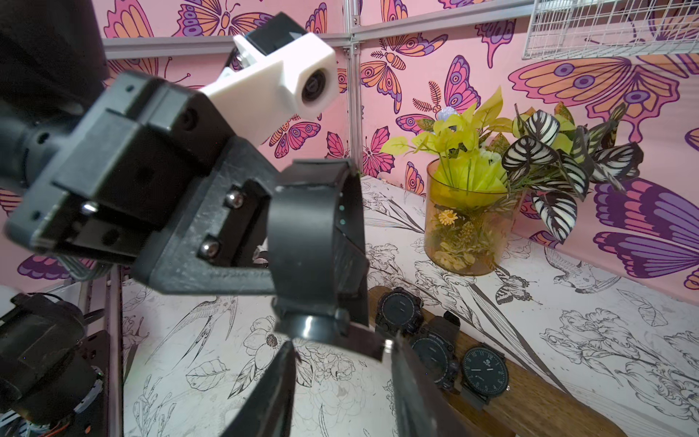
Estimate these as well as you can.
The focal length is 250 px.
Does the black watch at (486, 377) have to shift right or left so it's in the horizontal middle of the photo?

Left.

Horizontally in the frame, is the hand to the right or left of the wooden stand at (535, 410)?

Left.

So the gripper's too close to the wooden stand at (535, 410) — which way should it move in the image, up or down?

Up.

